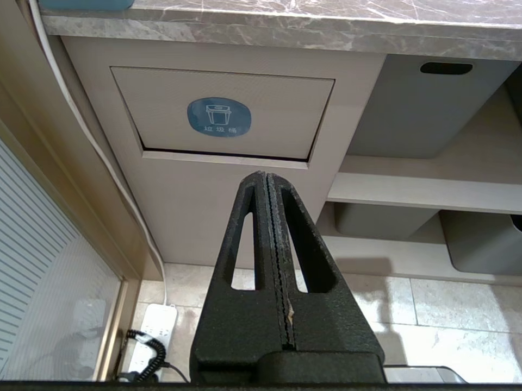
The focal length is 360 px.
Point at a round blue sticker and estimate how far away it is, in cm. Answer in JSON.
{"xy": [218, 115], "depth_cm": 55.9}
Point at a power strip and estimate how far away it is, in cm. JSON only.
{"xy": [160, 314], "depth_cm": 104.5}
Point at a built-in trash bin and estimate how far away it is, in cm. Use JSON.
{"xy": [510, 245], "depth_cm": 87.4}
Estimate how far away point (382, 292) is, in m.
1.092
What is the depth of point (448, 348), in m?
1.025
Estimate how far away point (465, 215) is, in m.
1.015
